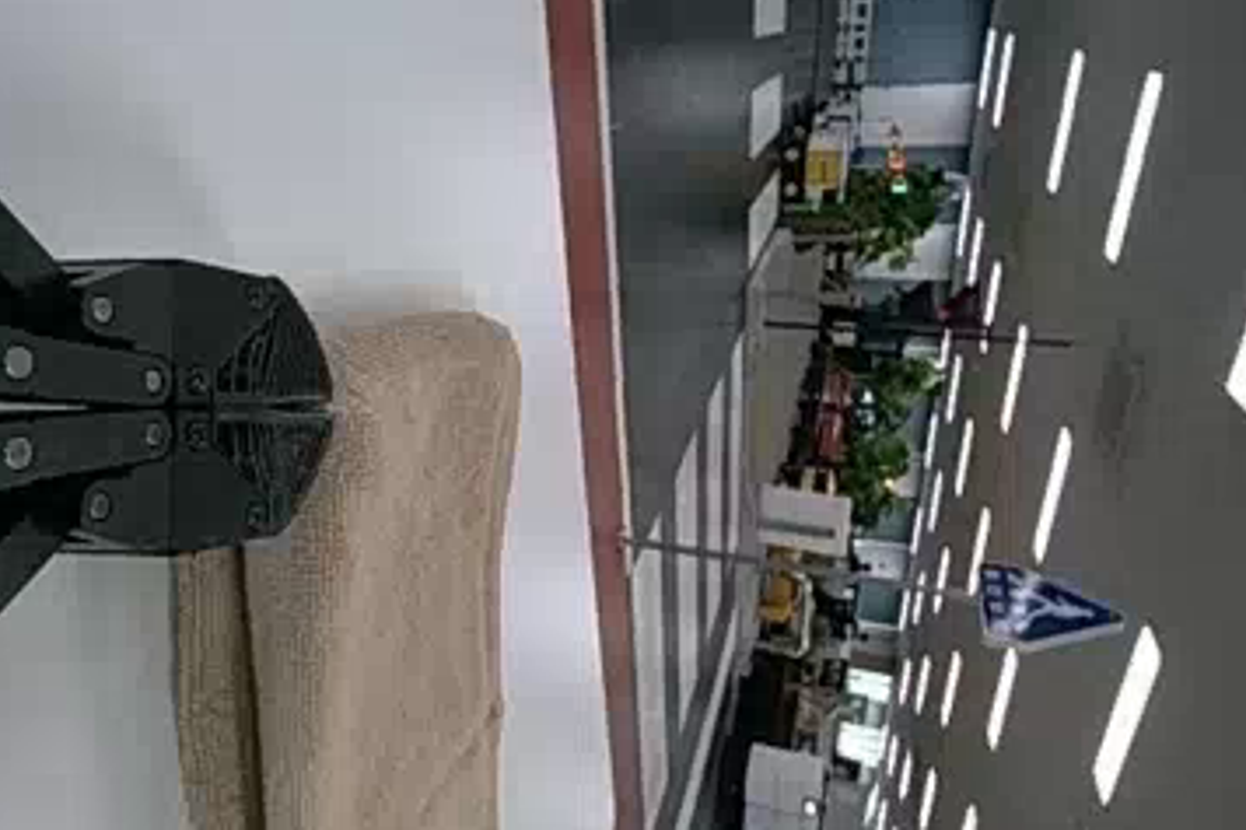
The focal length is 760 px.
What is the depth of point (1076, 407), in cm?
620.1
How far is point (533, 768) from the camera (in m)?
0.503
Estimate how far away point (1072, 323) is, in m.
6.517
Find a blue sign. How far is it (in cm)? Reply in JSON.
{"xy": [1041, 614], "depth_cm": 292.2}
